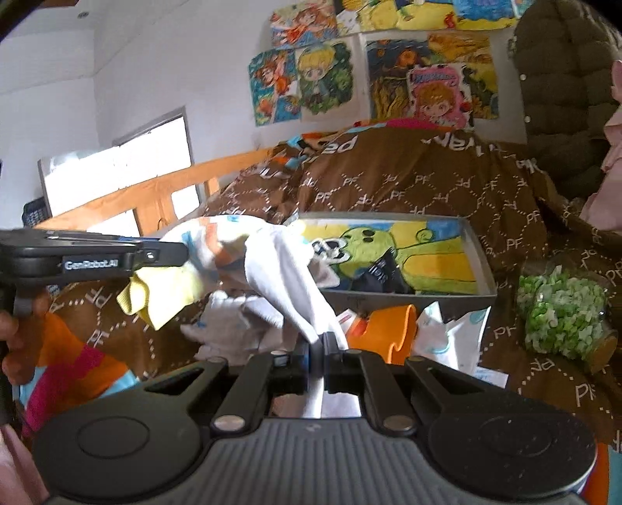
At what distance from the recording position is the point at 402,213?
21.45 inches

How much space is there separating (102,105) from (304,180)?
2.286 meters

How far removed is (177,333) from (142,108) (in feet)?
6.360

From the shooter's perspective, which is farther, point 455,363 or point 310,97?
point 310,97

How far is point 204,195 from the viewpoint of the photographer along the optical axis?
0.814m

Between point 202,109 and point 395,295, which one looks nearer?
point 395,295

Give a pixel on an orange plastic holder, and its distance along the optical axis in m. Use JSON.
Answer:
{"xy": [393, 330], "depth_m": 0.249}

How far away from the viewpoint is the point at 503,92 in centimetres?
78.4

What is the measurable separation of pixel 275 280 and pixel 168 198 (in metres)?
0.644

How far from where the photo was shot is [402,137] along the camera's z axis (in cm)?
69.1

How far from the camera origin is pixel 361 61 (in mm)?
953

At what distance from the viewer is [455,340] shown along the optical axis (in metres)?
0.222

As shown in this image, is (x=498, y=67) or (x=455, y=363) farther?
(x=498, y=67)

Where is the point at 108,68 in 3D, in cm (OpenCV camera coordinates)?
(-165.6, -162.0, 141.5)

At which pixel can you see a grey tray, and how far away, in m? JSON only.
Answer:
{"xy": [480, 253], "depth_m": 0.405}

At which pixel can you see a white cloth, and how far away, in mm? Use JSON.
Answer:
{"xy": [284, 280], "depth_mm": 155}

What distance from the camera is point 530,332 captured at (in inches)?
9.93

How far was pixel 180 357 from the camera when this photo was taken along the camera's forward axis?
0.974 ft

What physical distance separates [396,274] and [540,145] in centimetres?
67.0

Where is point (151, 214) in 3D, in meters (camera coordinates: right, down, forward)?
(-0.400, -0.136, 0.613)

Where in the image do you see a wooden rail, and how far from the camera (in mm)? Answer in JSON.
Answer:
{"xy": [163, 187], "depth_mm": 635}
